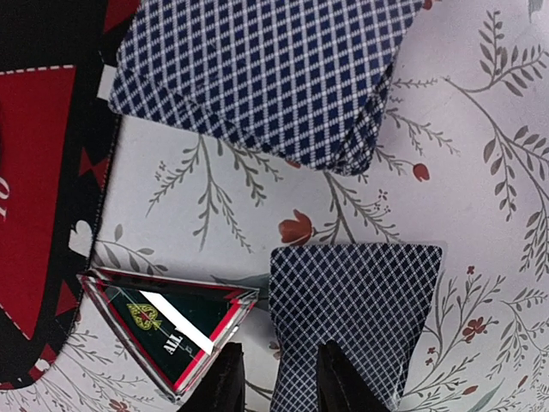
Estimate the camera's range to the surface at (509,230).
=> Depth: 94 millimeters.
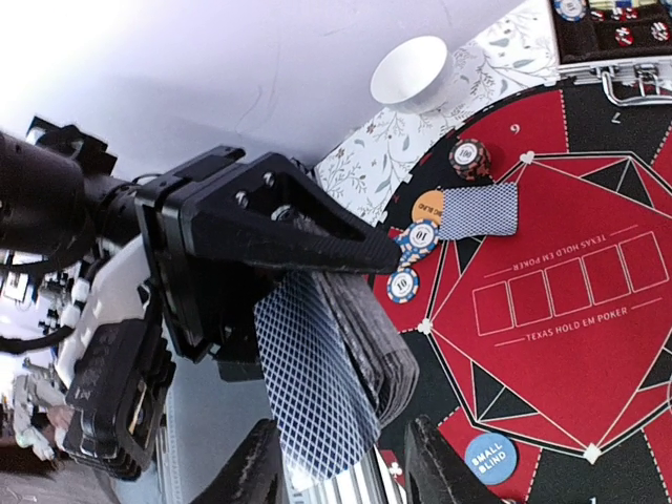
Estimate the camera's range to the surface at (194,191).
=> Depth: 125 millimeters.
